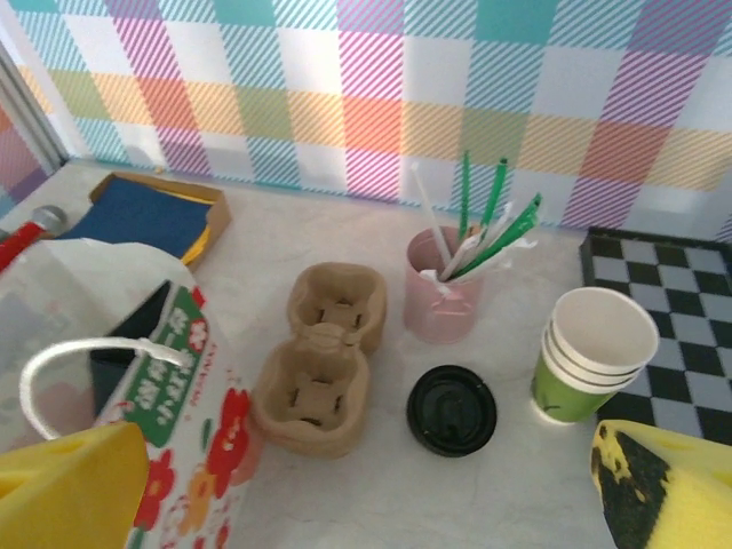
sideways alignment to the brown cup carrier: Left by 3.8 cm.
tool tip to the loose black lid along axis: 29.4 cm.
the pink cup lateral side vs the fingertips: Right.
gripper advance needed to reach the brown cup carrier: 31.0 cm.
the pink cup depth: 48.6 cm.
